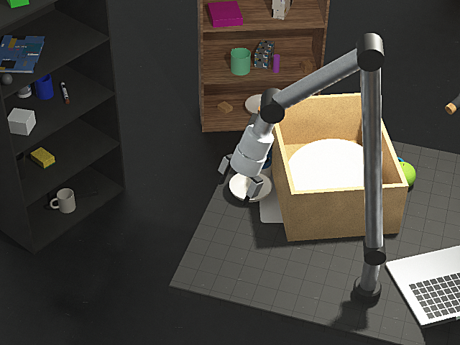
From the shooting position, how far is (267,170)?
2373 millimetres

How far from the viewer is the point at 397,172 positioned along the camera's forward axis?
2.168m

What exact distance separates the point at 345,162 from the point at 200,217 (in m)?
1.326

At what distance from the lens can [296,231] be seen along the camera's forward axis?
2.188m

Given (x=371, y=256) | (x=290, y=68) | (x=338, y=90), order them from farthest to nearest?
(x=338, y=90) → (x=290, y=68) → (x=371, y=256)

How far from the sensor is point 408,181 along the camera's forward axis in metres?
2.322

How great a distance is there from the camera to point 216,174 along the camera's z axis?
148.44 inches

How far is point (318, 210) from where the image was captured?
2144mm

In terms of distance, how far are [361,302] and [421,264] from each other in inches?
8.05

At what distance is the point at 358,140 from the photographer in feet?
8.263

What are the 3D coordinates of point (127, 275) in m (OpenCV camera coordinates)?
(-0.404, 0.407, 3.318)

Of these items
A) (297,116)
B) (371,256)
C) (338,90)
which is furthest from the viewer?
(338,90)

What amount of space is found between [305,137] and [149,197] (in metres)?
1.316

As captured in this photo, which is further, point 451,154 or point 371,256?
point 451,154

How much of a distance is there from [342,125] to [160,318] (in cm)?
113.8

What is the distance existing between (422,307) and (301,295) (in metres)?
0.293

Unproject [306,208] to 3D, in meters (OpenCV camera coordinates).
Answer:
(0.194, 0.090, 2.134)

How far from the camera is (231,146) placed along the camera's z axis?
154.23 inches

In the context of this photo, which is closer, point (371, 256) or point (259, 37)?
point (371, 256)

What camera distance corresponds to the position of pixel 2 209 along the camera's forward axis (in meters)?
3.370

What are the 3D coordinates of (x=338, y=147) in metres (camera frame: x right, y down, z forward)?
(0.305, -0.070, 2.372)

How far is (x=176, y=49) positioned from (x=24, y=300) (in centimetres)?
179.7

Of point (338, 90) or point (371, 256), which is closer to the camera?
point (371, 256)
